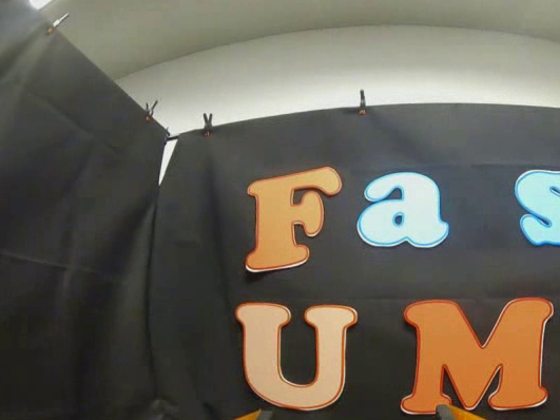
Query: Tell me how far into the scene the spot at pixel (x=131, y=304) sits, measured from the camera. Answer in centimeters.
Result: 78.5 centimeters
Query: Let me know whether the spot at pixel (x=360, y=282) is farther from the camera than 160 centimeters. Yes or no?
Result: no
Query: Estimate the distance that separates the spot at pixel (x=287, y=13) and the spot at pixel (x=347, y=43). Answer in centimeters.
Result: 47.3 centimeters
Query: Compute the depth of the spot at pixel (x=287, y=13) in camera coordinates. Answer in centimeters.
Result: 183.2 centimeters
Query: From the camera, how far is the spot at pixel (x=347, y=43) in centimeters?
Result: 180.0 centimeters
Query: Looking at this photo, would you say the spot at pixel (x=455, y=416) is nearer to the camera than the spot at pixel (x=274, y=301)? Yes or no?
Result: yes
